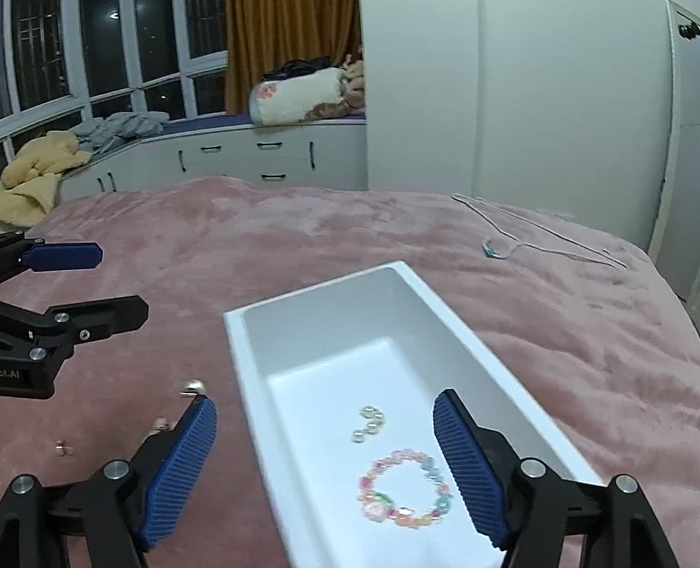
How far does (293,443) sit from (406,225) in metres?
0.428

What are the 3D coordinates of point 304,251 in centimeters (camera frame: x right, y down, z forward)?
(-7.3, -5.1, 56.2)

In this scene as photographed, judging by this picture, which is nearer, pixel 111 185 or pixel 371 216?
pixel 371 216

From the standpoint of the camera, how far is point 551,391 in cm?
31.8

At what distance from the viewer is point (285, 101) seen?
1.438 meters

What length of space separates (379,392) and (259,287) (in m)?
0.240

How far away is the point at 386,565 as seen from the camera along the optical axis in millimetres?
206

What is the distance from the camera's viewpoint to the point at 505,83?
97.9 cm

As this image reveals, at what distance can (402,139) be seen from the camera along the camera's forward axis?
115.6cm

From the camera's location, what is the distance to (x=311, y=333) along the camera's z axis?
363 millimetres

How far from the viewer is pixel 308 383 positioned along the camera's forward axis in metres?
0.364

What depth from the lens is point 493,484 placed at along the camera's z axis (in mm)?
72

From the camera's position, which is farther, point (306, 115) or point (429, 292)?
point (306, 115)

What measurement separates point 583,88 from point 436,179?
681 millimetres

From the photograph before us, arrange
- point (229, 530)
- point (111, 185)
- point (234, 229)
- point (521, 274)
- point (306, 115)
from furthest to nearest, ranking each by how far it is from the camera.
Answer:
point (111, 185) → point (306, 115) → point (234, 229) → point (521, 274) → point (229, 530)

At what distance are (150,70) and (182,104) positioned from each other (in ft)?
1.586

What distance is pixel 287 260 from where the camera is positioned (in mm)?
543

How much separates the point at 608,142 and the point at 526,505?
4.643 ft

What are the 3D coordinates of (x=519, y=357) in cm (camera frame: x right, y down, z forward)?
(19.2, 8.0, 36.1)

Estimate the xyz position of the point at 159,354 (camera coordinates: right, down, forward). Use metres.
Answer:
(-0.228, 0.083, 0.375)

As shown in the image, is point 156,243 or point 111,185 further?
point 111,185

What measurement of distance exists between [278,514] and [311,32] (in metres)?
2.238

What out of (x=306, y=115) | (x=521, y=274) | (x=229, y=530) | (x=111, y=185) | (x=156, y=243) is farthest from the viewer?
(x=111, y=185)
